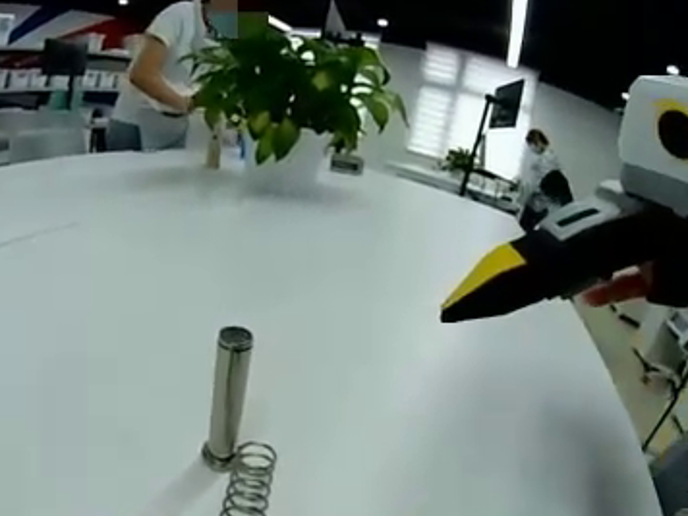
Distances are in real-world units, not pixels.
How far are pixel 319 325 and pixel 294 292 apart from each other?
53 mm

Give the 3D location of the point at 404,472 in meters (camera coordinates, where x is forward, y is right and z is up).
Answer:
(0.161, 0.029, -0.092)

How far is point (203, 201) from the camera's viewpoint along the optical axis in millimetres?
577

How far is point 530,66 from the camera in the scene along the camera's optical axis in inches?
178.60

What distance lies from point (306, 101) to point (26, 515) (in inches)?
26.35

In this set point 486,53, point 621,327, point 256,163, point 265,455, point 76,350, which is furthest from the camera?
point 486,53

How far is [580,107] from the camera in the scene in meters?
4.374

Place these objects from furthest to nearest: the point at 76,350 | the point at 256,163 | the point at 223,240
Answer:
1. the point at 256,163
2. the point at 223,240
3. the point at 76,350

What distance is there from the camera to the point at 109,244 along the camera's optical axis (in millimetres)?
341

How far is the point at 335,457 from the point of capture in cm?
16.0

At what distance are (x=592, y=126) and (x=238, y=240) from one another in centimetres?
542.2

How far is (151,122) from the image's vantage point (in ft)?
4.124

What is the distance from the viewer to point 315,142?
72.7 cm

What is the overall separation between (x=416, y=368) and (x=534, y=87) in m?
5.461

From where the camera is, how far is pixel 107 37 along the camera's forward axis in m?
4.530

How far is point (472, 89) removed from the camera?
15.758 ft

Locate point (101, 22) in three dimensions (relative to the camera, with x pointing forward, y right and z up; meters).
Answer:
(4.363, -3.178, 3.584)

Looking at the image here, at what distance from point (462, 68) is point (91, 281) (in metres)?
5.499

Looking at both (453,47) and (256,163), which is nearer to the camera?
(256,163)

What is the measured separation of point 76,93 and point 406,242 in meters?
3.999

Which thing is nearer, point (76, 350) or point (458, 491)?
point (458, 491)

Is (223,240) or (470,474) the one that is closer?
(470,474)

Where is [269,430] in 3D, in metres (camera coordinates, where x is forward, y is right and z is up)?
(0.167, -0.032, -0.076)
